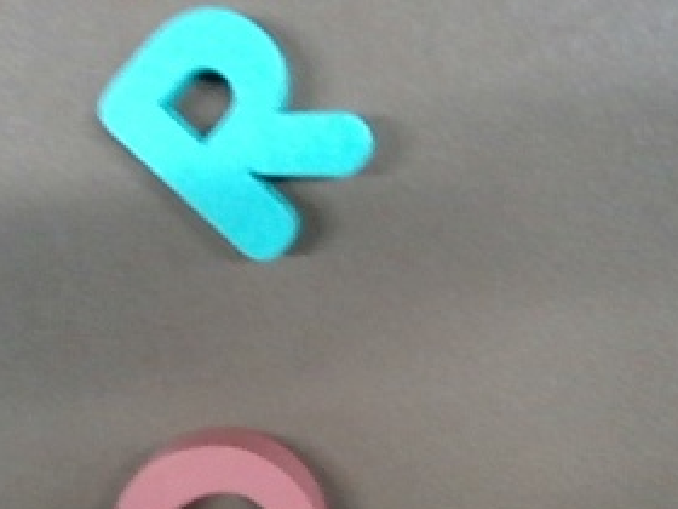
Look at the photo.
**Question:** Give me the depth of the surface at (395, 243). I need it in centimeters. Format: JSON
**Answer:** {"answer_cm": 14.1}

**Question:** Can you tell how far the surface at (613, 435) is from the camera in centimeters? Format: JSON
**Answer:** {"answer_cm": 14.4}

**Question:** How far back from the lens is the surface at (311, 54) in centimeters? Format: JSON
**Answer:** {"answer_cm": 13.7}

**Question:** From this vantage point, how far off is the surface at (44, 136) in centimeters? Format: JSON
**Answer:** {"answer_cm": 13.9}

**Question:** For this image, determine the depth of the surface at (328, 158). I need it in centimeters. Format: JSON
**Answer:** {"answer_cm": 13.1}

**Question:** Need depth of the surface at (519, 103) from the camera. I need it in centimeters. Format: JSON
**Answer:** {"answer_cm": 13.7}

